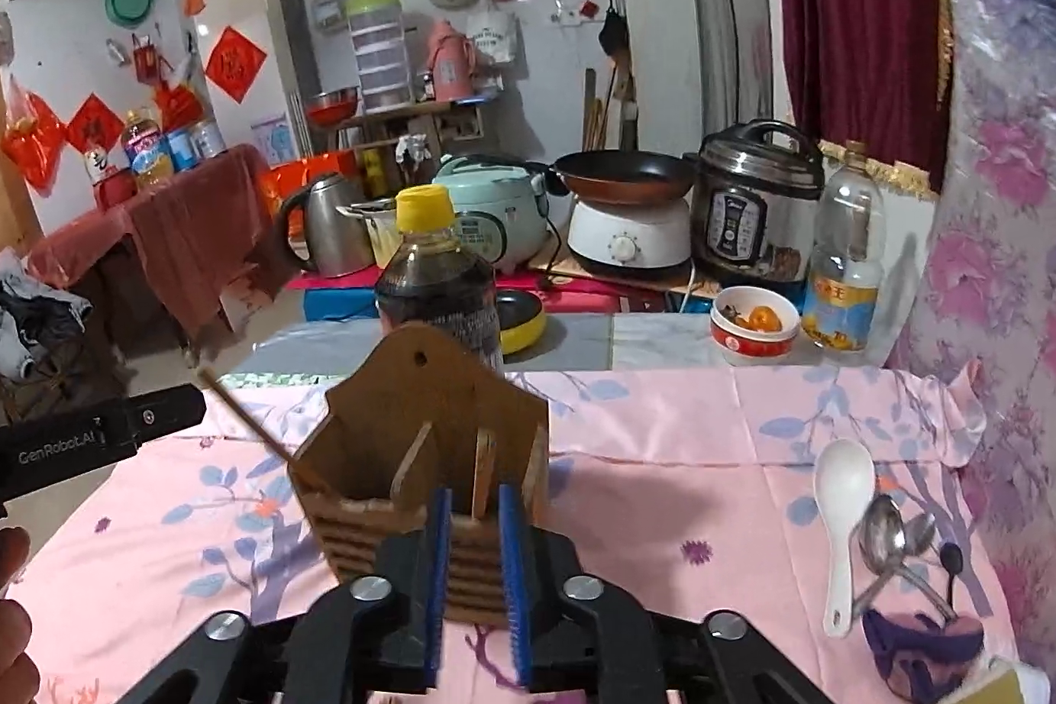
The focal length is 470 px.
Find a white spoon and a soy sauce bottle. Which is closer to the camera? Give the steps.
White spoon: at (843, 467), depth: about 31.8 cm
Soy sauce bottle: at (435, 281), depth: about 26.5 cm
Compare the depths: 26.5 < 31.8
Closer: soy sauce bottle
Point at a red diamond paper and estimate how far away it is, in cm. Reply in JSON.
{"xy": [236, 56], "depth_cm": 174.3}
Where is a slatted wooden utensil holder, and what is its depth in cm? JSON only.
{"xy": [423, 418], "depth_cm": 28.6}
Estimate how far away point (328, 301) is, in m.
0.96
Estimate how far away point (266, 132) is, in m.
2.01
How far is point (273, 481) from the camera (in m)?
0.44
